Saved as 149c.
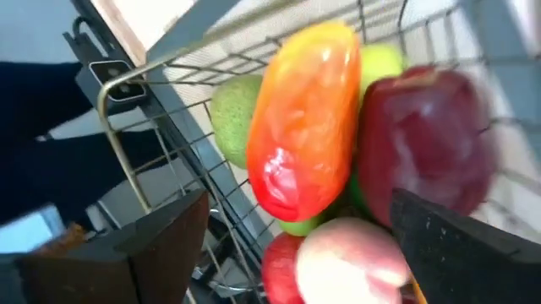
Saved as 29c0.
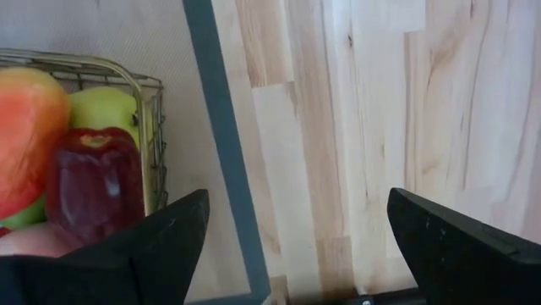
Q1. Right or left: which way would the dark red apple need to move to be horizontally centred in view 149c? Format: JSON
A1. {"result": "left"}

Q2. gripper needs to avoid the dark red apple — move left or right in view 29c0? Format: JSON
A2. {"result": "right"}

